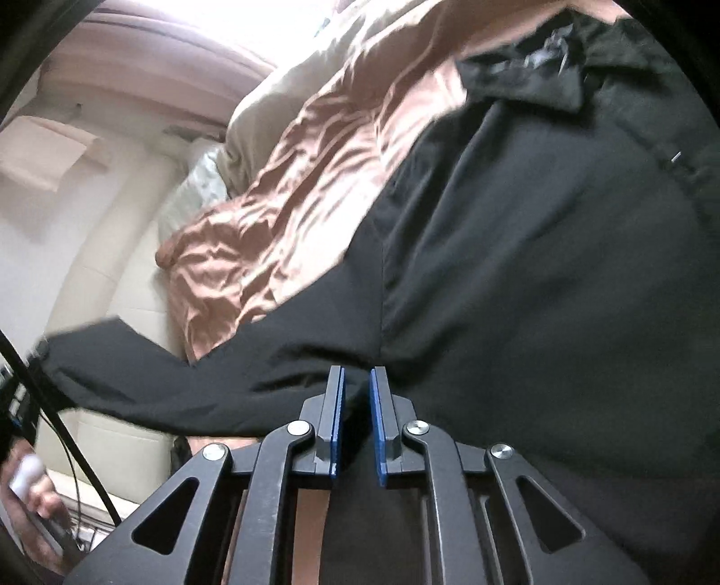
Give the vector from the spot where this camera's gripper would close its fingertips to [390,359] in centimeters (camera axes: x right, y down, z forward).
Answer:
(1.9, -0.3, 3.6)

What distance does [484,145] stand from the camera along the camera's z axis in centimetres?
14.9

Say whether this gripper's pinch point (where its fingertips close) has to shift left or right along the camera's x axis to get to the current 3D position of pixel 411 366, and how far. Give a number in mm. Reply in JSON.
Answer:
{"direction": "right", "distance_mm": 30}

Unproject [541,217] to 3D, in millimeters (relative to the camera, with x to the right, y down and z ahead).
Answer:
(97, -45, 121)

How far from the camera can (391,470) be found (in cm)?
6.6

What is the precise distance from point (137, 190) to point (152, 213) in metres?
0.198

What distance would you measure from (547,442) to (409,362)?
0.289ft

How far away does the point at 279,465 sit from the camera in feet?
0.199

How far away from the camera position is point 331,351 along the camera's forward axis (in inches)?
6.86

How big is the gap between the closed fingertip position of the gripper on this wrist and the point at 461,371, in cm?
5.2

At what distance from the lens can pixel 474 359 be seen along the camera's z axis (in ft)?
0.429

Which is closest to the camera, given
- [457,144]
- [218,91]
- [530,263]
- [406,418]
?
[406,418]

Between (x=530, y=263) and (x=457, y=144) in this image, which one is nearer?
(x=530, y=263)

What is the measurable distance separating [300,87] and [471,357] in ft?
2.443

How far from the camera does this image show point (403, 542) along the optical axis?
0.339ft

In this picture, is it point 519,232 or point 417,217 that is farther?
point 417,217

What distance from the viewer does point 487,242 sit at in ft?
0.462

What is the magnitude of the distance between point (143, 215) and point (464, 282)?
138.0 centimetres

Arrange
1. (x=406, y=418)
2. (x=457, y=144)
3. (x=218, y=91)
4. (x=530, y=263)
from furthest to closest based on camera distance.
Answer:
1. (x=218, y=91)
2. (x=457, y=144)
3. (x=530, y=263)
4. (x=406, y=418)

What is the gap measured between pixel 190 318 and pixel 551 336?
689mm

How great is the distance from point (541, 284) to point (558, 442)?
7.3 centimetres

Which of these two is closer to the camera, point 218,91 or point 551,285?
point 551,285

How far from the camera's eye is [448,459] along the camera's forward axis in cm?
6.3

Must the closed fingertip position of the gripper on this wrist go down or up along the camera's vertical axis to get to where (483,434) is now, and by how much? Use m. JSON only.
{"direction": "down", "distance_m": 0.025}

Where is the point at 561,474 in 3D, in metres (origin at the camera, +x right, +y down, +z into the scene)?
(0.084, 0.070, 0.077)

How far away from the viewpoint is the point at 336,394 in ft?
0.334

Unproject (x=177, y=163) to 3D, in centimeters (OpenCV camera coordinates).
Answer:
(-98.8, -76.8, 119.8)
